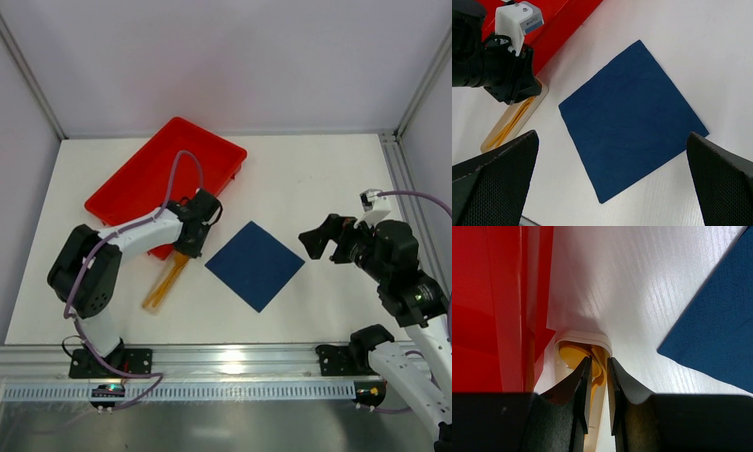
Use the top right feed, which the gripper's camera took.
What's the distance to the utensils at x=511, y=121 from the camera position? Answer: 522mm
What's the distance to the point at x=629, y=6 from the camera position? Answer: 444mm
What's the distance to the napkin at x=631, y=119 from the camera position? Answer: 393mm
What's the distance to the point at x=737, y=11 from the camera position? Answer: 344mm
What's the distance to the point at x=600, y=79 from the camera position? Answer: 440mm
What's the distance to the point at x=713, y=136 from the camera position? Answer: 327mm
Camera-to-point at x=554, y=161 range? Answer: 455mm
